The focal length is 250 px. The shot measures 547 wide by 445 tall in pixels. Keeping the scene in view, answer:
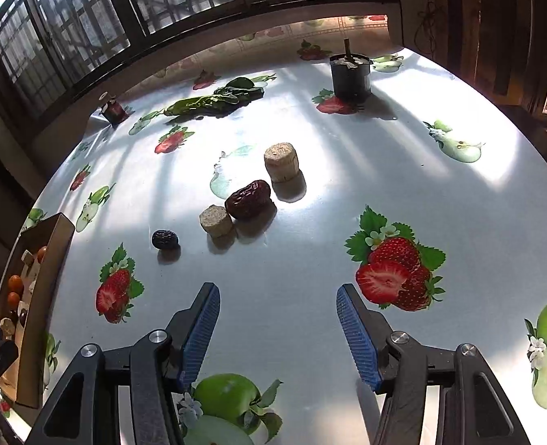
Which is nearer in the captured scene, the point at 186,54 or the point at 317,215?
the point at 317,215

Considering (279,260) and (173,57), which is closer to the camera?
(279,260)

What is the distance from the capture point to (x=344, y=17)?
0.410 metres

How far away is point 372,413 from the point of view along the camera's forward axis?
112mm

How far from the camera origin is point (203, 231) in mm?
235

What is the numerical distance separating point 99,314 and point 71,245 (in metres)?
0.164

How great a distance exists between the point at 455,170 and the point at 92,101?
1.719 metres

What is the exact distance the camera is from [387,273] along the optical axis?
166mm

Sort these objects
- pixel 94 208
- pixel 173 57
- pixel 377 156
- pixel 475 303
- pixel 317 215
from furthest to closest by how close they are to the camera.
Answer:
pixel 173 57 > pixel 94 208 > pixel 377 156 > pixel 317 215 > pixel 475 303

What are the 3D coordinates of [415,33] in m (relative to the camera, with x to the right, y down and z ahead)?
(0.738, -0.989, 0.864)

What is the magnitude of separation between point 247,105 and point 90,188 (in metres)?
0.325

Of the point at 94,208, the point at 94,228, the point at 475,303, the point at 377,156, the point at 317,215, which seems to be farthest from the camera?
the point at 94,208

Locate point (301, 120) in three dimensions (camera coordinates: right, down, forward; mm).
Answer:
(37, -136, 312)

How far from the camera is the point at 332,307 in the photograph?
0.537 feet

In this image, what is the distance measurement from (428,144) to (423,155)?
24 millimetres

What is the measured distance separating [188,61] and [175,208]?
503 mm

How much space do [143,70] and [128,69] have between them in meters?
0.094

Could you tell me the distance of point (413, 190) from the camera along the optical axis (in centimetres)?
20.3

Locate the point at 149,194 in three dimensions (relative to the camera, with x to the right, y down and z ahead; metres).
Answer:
(-0.163, -0.037, 0.297)

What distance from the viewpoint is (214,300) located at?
0.105 meters

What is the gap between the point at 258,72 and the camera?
0.476 m

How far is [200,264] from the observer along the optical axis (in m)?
0.213

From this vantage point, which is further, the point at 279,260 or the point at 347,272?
the point at 279,260
